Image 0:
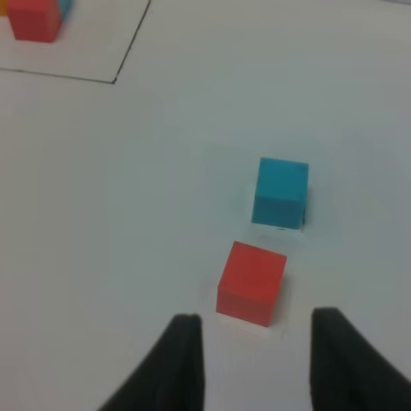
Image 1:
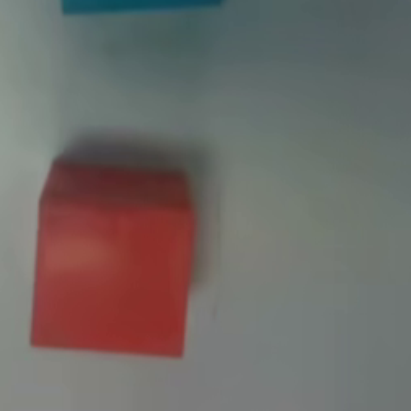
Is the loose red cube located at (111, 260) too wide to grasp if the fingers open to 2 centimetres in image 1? Yep
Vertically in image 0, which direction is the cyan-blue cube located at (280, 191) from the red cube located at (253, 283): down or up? Up
